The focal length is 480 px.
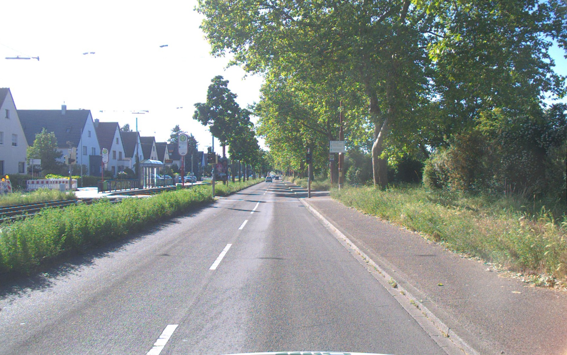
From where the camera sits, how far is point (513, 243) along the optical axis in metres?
7.40

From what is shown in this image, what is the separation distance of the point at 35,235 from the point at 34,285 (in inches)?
57.5

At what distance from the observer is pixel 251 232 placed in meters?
12.9

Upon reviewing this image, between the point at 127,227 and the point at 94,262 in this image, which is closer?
the point at 94,262

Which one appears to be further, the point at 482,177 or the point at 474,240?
the point at 482,177

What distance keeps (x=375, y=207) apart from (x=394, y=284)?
10752 millimetres

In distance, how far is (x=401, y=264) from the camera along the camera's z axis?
789 centimetres

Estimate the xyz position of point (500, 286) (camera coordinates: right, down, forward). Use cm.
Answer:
(278, 140, 626)

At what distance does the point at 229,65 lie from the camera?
82.0ft

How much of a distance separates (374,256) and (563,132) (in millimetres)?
14586

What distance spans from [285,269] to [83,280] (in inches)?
123

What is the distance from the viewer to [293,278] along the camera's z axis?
7.21m

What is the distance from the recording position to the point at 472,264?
772cm

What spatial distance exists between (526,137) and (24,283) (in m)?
19.8

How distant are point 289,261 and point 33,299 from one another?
4.13 metres

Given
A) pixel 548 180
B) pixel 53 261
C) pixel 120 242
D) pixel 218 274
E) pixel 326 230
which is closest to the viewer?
pixel 218 274

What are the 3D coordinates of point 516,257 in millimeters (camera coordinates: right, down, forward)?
(3600, 1239, 7520)

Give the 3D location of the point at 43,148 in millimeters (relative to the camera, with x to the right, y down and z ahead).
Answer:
(-33850, -3371, 65947)

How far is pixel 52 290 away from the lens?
644 centimetres

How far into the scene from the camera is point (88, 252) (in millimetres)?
9490

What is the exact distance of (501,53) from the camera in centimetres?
1463

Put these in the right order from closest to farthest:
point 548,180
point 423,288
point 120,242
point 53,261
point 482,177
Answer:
point 423,288 < point 53,261 < point 120,242 < point 548,180 < point 482,177
